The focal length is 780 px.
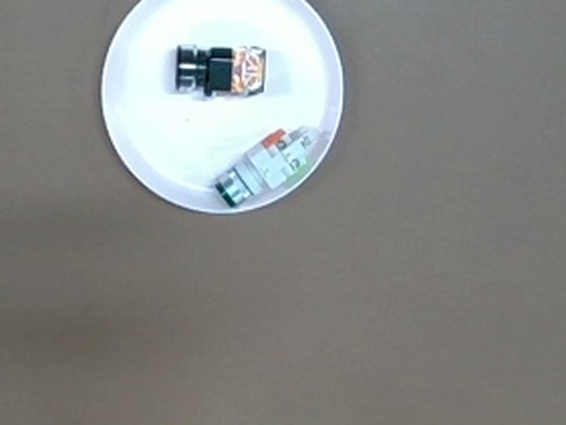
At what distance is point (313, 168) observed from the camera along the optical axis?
608 mm

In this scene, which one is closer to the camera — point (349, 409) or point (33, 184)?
point (33, 184)

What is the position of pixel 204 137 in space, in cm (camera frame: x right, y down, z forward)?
(-6.3, -5.8, 61.1)

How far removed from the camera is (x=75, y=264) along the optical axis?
2.028 feet

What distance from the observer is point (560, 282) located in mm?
670

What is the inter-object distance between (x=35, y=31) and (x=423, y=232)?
347mm

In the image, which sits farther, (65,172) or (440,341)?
(440,341)

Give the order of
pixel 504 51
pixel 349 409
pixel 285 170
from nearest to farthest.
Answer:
pixel 285 170
pixel 504 51
pixel 349 409

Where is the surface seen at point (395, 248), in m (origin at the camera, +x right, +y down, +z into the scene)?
(0.090, 0.030, 0.648)

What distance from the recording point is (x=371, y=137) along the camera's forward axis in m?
0.629

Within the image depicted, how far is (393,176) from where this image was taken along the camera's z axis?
637mm

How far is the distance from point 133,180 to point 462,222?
0.267m

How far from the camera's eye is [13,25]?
579mm

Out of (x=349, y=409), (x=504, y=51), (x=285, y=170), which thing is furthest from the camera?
(x=349, y=409)

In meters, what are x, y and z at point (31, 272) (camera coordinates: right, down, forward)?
(-0.204, 0.049, 0.615)

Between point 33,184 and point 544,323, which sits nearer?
point 33,184

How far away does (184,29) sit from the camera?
23.33 inches

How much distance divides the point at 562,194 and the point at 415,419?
0.223 metres

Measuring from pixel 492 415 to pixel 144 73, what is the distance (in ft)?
1.347

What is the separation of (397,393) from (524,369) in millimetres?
109

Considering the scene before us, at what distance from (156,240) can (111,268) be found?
0.141ft

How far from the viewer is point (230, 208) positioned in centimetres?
60.7

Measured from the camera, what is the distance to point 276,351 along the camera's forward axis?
2.140 feet
